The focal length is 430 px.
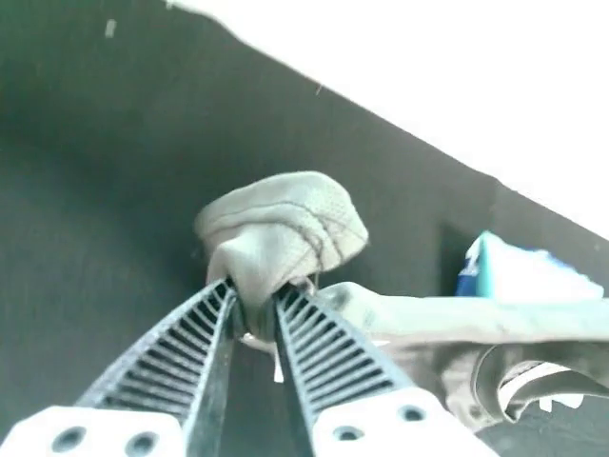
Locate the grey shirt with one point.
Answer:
(281, 224)

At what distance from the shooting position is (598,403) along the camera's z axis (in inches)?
13.68

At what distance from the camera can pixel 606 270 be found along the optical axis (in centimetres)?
41.4
